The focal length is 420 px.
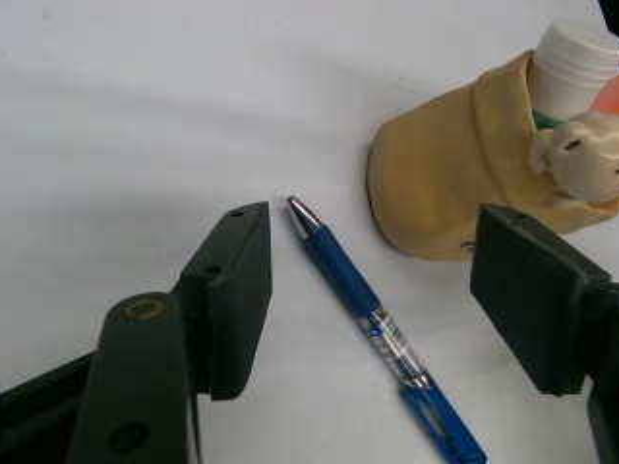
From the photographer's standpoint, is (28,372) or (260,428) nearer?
(28,372)

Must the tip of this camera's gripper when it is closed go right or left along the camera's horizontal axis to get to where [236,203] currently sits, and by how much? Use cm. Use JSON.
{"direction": "left", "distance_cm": 4.5}

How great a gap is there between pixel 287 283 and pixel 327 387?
1.62 inches

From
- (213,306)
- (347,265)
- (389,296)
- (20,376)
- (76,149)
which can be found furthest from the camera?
(389,296)

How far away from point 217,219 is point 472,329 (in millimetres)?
138

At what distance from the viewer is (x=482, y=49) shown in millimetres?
283

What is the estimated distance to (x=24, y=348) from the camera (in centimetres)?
11.2

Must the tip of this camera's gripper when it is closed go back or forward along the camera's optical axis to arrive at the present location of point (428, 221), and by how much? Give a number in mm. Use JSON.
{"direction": "forward", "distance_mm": 52}

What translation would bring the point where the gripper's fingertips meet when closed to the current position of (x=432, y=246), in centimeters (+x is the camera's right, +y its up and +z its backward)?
(3.2, -0.4, -6.1)

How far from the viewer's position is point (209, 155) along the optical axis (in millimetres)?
154

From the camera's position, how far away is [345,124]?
193mm

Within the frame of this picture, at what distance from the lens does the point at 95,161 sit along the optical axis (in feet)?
0.437

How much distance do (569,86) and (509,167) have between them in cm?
3.3

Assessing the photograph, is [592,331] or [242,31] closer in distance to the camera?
[592,331]

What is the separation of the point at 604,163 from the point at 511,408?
0.148 meters

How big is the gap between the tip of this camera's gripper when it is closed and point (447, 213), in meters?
0.058

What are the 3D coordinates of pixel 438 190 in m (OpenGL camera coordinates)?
(0.049, 0.016, -0.157)

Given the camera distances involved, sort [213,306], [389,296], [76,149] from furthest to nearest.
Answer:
[389,296]
[76,149]
[213,306]

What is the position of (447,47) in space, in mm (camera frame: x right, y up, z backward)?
(88, 117, -259)

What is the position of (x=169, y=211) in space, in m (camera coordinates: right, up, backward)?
(-0.045, 0.007, -0.141)

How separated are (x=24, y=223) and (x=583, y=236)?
0.334 metres

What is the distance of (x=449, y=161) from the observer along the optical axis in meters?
0.152

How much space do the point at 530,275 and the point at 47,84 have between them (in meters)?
0.143

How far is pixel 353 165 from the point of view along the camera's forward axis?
7.45 inches

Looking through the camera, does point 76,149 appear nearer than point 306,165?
Yes

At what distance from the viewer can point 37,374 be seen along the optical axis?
112 mm

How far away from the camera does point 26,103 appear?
0.418 ft
